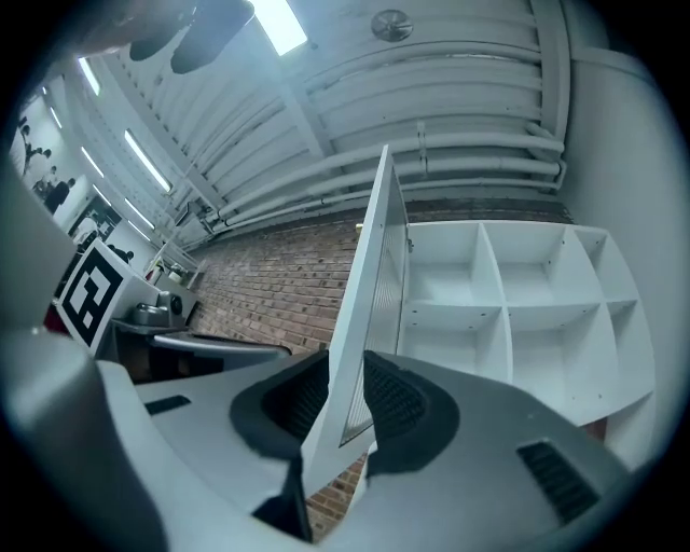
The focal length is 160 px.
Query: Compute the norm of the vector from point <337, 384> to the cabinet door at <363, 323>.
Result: 63 millimetres
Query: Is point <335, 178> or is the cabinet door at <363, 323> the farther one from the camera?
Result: Point <335, 178>
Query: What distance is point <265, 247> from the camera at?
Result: 1487 millimetres
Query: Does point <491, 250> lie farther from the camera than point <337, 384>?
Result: Yes
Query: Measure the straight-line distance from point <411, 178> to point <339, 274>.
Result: 789 millimetres
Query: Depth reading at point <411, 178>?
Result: 939 millimetres
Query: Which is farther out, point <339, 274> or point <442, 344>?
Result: Point <339, 274>
